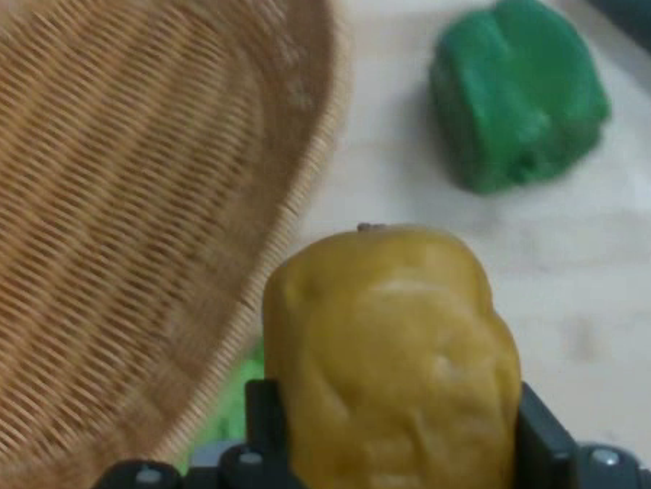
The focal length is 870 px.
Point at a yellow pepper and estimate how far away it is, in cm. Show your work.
Position in the image: (393, 362)
Edge pixels: (283, 400), (519, 389)
Apparent span = √((519 - 283)² + (400 - 389)²) = 236 px
Actual span ≈ 4.2 cm
Distance from the camera = focal length × actual span / apparent span = 870 × 4.2 / 236 = 15.5 cm
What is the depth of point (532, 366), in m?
0.409
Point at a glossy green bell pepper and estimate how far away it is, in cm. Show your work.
Position in the image: (522, 106)
Edge pixels: (487, 11), (547, 177)
Apparent span = √((547 - 487)² + (177 - 11)²) = 177 px
Actual span ≈ 8.3 cm
Distance from the camera = focal length × actual span / apparent span = 870 × 8.3 / 177 = 40.8 cm
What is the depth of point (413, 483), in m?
0.151
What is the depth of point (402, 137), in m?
0.448
